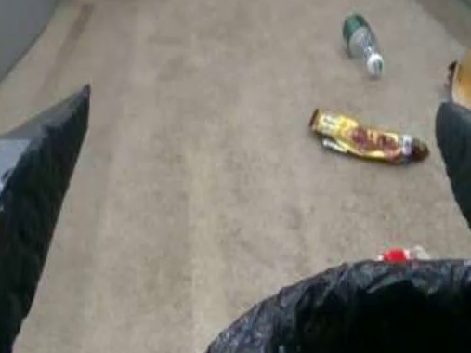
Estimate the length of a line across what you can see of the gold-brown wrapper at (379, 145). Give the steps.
Physical size ~ 19.6 cm
Edges: (309, 123), (422, 159)
Apparent size = sqrt((422 - 309)**2 + (159 - 123)**2) = 119 px
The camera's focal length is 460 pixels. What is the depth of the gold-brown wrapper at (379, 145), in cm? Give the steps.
Distance from the camera = focal length * physical size / apparent size = 460 * 19.6 / 119 = 75.8 cm
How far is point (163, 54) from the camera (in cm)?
113.3
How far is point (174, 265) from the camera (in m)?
0.635
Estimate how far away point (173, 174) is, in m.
0.781
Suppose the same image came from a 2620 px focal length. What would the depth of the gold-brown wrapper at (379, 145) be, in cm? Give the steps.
Distance from the camera = focal length * physical size / apparent size = 2620 * 19.6 / 119 = 431.5 cm
